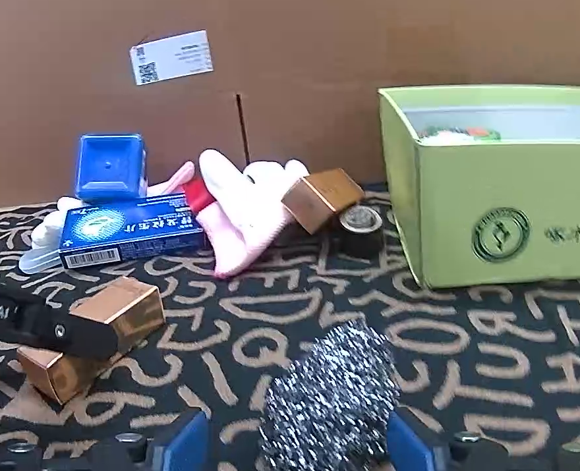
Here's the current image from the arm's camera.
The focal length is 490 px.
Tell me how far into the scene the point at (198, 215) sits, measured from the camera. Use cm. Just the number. 35.1
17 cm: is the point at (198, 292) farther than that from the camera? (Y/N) Y
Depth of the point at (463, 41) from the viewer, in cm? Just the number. 39.9
